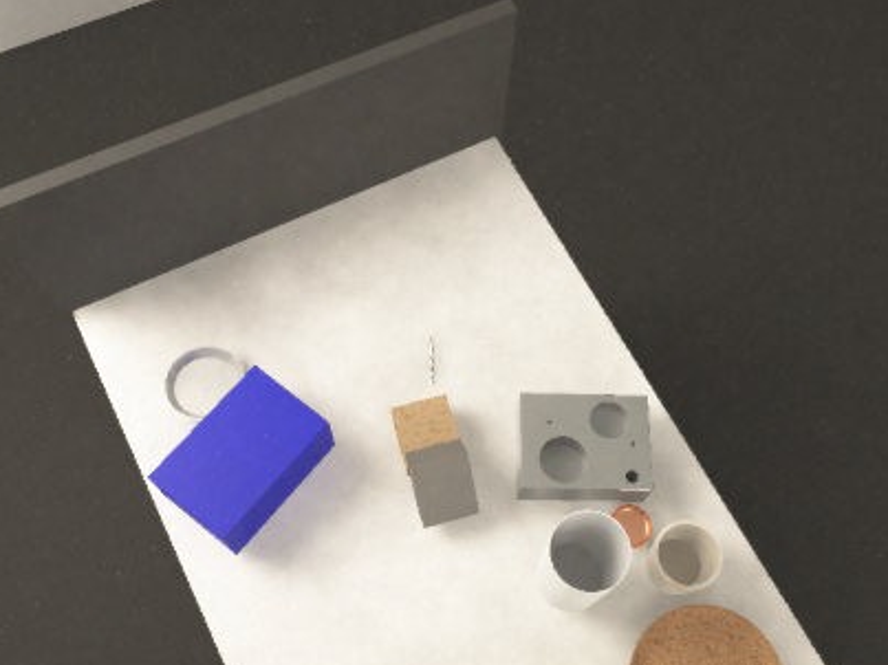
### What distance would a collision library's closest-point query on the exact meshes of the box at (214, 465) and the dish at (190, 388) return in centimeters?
Approximately 0.9 cm

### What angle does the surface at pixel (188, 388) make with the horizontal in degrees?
Approximately 1 deg

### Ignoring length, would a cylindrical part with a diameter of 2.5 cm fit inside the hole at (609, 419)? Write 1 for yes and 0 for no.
1

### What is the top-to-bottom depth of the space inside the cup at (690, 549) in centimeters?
Approximately 6.0 cm

